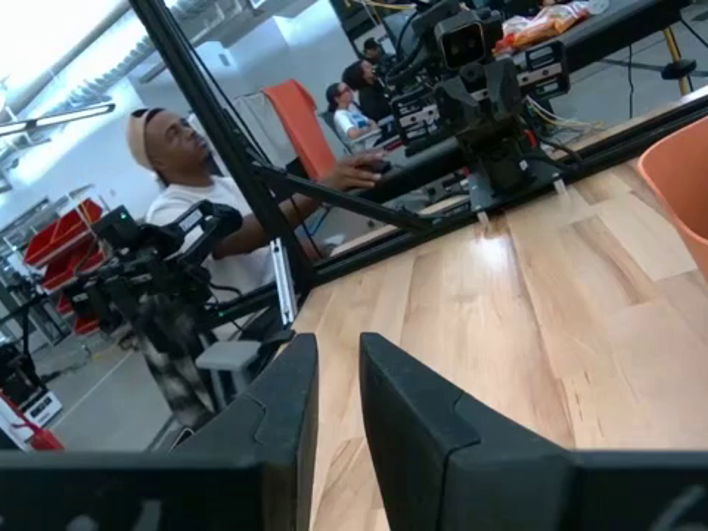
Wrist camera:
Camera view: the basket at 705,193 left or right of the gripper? I'm going with right.
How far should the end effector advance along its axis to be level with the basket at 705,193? About 22.1 centimeters along the axis.
